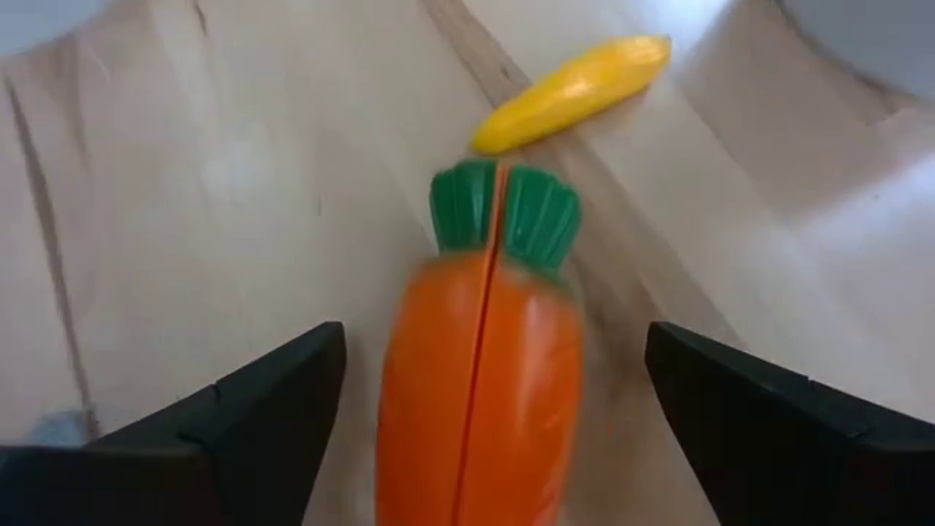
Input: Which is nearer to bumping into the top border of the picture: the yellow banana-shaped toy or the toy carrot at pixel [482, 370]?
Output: the yellow banana-shaped toy
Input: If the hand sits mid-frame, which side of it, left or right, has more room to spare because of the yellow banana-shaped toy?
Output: left
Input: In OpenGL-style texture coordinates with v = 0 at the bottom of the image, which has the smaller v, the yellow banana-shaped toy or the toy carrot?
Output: the toy carrot
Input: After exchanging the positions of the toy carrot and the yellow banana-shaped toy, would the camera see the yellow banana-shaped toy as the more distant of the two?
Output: no
